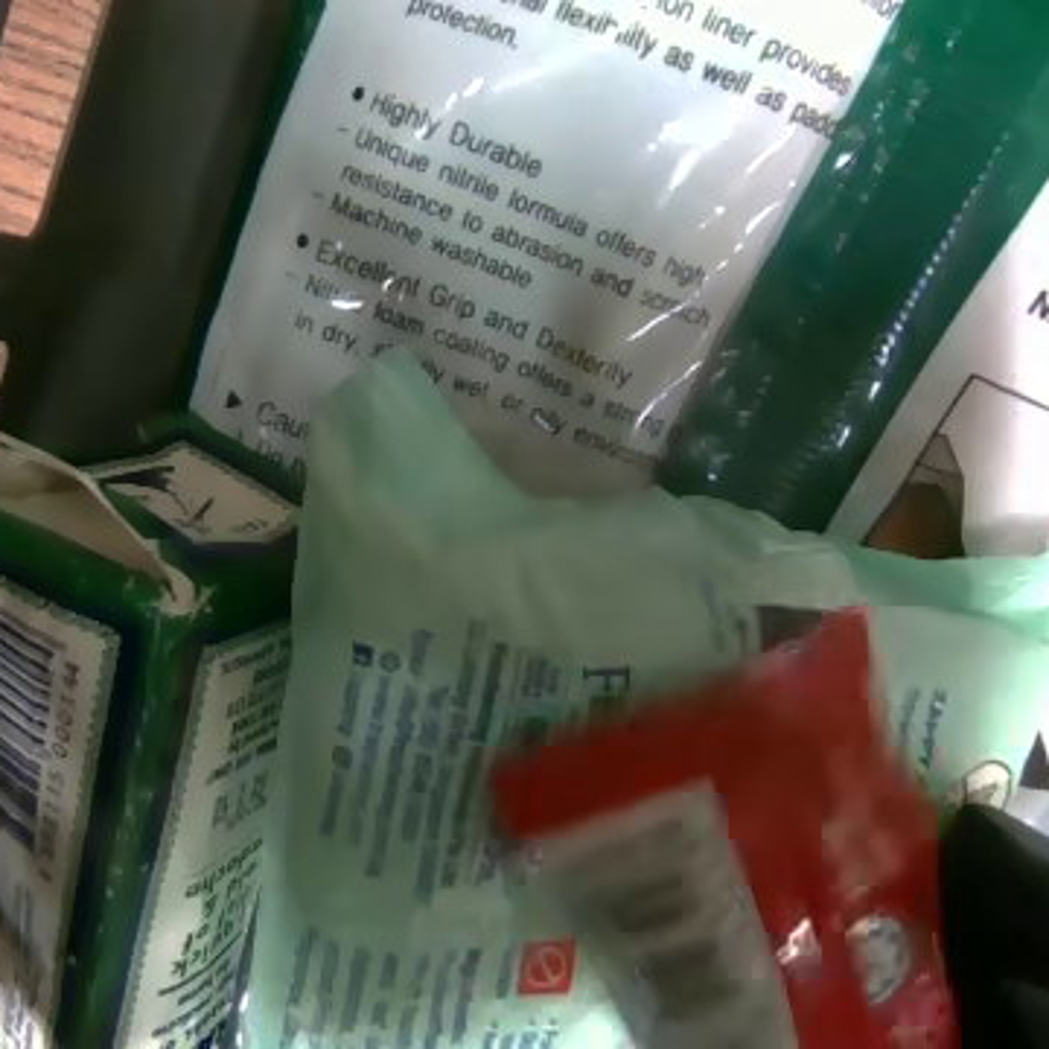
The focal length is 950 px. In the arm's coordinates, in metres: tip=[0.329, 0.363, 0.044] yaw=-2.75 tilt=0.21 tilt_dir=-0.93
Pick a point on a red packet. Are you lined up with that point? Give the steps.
Red packet: at (756, 846)
Spot straight below the gripper: (443, 860)
Offset right in the picture ~ 0.025 m
Offset up in the picture ~ 0.014 m
Picture right, in the arm's axes = (cos(yaw), sin(yaw)) = (cos(-2.75), sin(-2.75)) = (-0.924, -0.382)
Picture up, in the arm's axes = (-sin(yaw), cos(yaw)) = (0.382, -0.924)
Move = offset right * picture right + offset up * picture up = 0.025 * (-0.924, -0.382) + 0.014 * (0.382, -0.924) = (-0.018, -0.022) m
Goal = tip + move = (0.329, 0.363) + (-0.018, -0.022) = (0.311, 0.341) m
Distance to move = sqrt((-0.018)**2 + (-0.022)**2) = 0.028 m
Lined up (within 0.02 m)? 0.028 >= 0.02, so no
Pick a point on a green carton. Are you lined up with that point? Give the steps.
Green carton: at (71, 773)
Spot straight below the gripper: (443, 860)
Offset right in the picture ~ -0.027 m
Offset up in the picture ~ 0.020 m
Picture right, in the arm's axes = (cos(yaw), sin(yaw)) = (cos(-2.75), sin(-2.75)) = (-0.924, -0.382)
Picture up, in the arm's axes = (-sin(yaw), cos(yaw)) = (0.382, -0.924)
Move = offset right * picture right + offset up * picture up = -0.027 * (-0.924, -0.382) + 0.020 * (0.382, -0.924) = (0.033, -0.008) m
Goal = tip + move = (0.329, 0.363) + (0.033, -0.008) = (0.362, 0.355) m
Distance to move = sqrt(0.033**2 + (-0.008)**2) = 0.034 m
Lined up (within 0.02 m)? 0.034 >= 0.02, so no
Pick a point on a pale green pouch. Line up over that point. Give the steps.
Pale green pouch: at (479, 630)
Spot straight below the gripper: (443, 860)
Offset right in the picture ~ 0.004 m
Offset up in the picture ~ 0.031 m
Picture right, in the arm's axes = (cos(yaw), sin(yaw)) = (cos(-2.75), sin(-2.75)) = (-0.924, -0.382)
Picture up, in the arm's axes = (-sin(yaw), cos(yaw)) = (0.382, -0.924)
Move = offset right * picture right + offset up * picture up = 0.004 * (-0.924, -0.382) + 0.031 * (0.382, -0.924) = (0.008, -0.030) m
Goal = tip + move = (0.329, 0.363) + (0.008, -0.030) = (0.337, 0.333) m
Distance to move = sqrt(0.008**2 + (-0.030)**2) = 0.031 m
Lined up before moving (within 0.02 m)? 0.031 >= 0.02, so no
